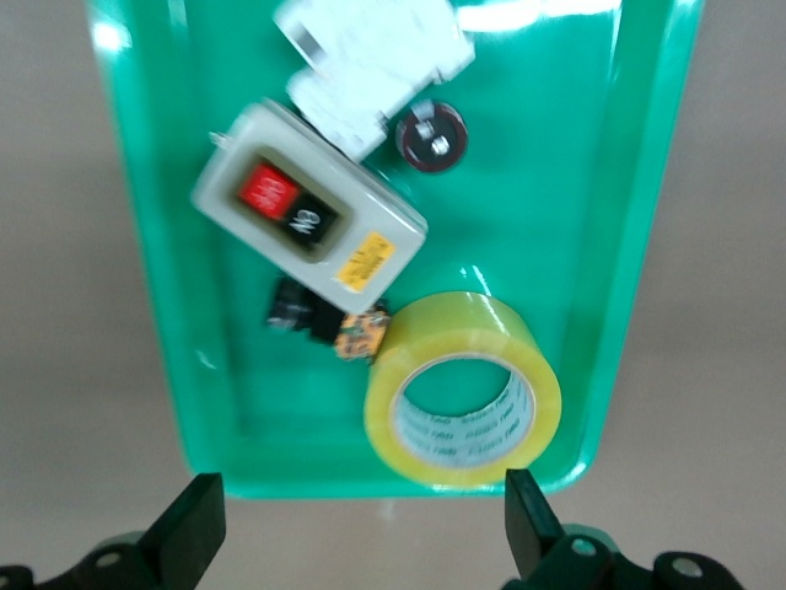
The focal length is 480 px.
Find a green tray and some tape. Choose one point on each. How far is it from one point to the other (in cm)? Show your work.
Green tray: pixel (566, 98), depth ≈ 24.1 cm
Tape: pixel (455, 451), depth ≈ 29.8 cm
Gap across the image ≈ 20.4 cm
Depth gap = 29.8 - 24.1 = 5.7 cm
Straight-line distance = √(gap across the image² + depth gap²) = √(20.4² + 5.7²) = 21.2 cm
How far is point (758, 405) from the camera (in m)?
0.326
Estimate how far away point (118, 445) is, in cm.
33.5
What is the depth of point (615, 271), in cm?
25.8
